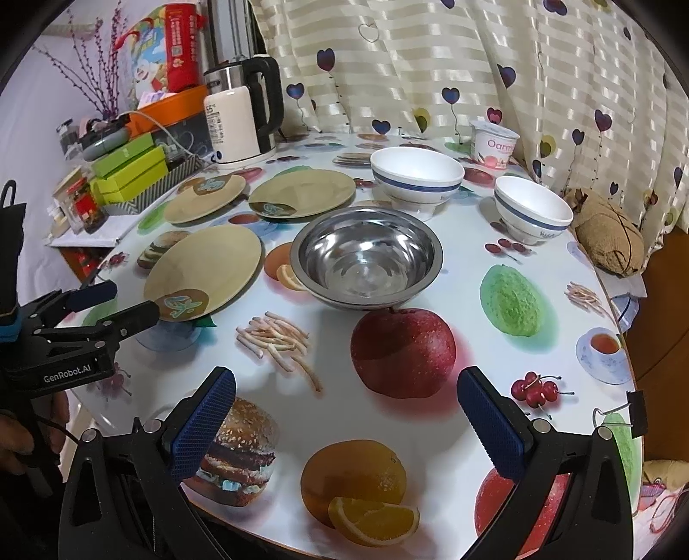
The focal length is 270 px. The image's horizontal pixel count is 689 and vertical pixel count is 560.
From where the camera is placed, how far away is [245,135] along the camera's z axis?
1.467ft

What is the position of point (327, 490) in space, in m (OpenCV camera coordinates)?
(-0.010, 0.123, 0.131)

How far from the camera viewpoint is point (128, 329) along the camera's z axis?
133 mm

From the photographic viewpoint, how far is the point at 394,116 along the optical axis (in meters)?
0.547

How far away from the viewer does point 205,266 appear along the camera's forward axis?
27.2 centimetres

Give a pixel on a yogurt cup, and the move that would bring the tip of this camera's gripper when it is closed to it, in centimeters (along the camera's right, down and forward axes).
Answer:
[495, 142], offset (30.5, -33.9, 27.7)

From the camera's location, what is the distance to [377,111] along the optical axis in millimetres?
545

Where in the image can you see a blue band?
[526, 222]

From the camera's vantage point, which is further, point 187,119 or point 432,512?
point 187,119

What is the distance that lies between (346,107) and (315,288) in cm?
59.9

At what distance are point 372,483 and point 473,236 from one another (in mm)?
280

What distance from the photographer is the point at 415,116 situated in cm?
54.3

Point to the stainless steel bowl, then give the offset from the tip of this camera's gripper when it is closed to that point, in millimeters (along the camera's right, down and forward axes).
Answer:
(366,256), offset (21, -72, 130)

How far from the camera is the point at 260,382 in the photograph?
0.606ft

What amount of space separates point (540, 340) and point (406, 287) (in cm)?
13.8

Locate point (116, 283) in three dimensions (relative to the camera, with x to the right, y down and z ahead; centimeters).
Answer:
(-32.8, -1.3, 27.6)

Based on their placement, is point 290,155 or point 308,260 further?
point 290,155

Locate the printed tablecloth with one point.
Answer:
(431,435)

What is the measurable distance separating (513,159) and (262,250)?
64.5 cm

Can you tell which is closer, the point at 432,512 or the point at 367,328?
the point at 432,512

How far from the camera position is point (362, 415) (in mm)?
165
